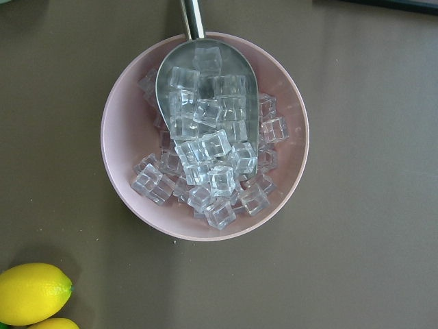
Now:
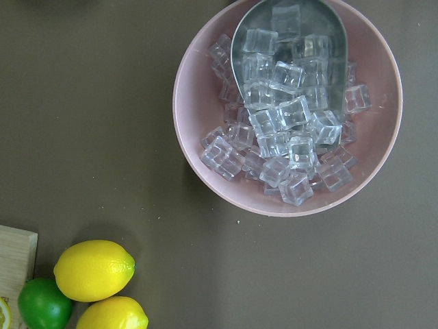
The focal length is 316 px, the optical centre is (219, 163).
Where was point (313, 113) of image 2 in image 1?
[232, 145]
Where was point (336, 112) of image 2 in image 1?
[253, 144]
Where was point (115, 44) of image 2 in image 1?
[54, 69]
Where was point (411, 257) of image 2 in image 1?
[333, 271]
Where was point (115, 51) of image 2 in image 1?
[53, 76]
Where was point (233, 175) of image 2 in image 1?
[164, 199]
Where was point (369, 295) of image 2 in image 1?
[296, 308]
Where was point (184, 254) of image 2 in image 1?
[122, 274]
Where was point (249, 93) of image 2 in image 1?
[175, 125]
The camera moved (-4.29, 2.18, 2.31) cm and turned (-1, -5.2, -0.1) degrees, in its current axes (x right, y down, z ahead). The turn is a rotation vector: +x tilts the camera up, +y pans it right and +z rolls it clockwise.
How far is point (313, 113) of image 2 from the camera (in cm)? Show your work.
Same point in image 1: (232, 145)
Lens distortion: small
Without the rotation = (232, 145) rotated by (1, 5.2, 0.1) degrees = (261, 139)
Disparity in x = 261 − 313 = -52 px
Pixels from centre = 261 − 219 = 42 px
Depth = (focal length × move right − pixels from centre × move ahead) / disparity = (316 × (-4.29) − 42 × 2.31) / (-52) = (-1355.64 − 97.02) / (-52) = -1452.66 / (-52) = 27.9 cm
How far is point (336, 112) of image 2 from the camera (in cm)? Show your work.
Same point in image 1: (253, 144)
Lens distortion: small
Without the rotation = (253, 144) rotated by (1, 5.2, 0.1) degrees = (282, 138)
Disparity in x = 282 − 336 = -54 px
Pixels from centre = 282 − 219 = 63 px
Depth = (focal length × move right − pixels from centre × move ahead) / disparity = (316 × (-4.29) − 63 × 2.31) / (-54) = (-1355.64 − 145.53) / (-54) = -1501.17 / (-54) = 27.8 cm
